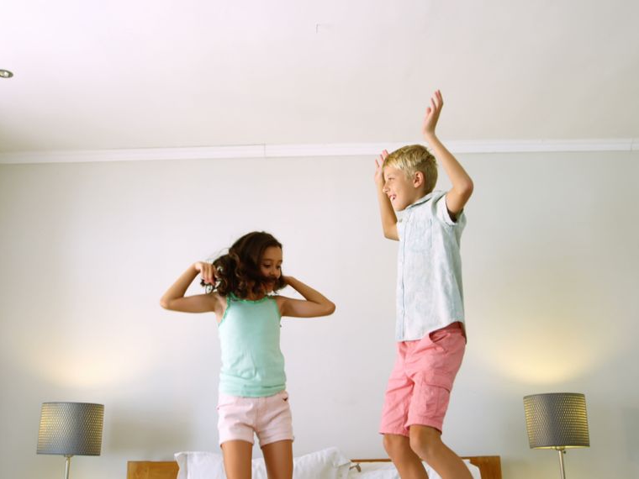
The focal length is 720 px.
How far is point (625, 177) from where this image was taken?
3859mm

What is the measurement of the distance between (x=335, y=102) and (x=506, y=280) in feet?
4.12

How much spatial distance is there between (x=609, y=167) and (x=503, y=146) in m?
0.58

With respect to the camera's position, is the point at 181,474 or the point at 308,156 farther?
the point at 308,156

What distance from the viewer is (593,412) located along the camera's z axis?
11.5 ft

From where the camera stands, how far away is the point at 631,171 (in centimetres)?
387

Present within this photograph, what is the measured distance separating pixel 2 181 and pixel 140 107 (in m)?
1.03

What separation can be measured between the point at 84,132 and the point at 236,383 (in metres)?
2.09

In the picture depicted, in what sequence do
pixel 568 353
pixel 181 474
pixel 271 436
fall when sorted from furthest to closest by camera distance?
pixel 568 353 → pixel 181 474 → pixel 271 436

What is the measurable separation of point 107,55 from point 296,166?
1.21m

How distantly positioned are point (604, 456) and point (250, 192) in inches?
85.9

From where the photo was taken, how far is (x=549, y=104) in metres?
3.49

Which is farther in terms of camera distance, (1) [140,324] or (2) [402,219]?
(1) [140,324]

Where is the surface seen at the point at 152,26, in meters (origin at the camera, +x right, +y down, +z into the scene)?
(-0.65, -0.83, 2.82)

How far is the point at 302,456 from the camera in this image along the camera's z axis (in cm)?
315

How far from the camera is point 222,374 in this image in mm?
2206

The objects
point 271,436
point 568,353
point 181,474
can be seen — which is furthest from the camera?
point 568,353

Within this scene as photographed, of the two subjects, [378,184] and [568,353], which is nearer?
[378,184]

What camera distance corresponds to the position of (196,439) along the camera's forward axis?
345 cm

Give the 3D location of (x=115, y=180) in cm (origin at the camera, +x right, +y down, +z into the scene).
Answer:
(-110, -32, 391)

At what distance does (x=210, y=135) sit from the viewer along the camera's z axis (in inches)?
149

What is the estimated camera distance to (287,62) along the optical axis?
3090 mm

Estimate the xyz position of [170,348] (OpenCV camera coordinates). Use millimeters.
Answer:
(-746, 544, 3612)
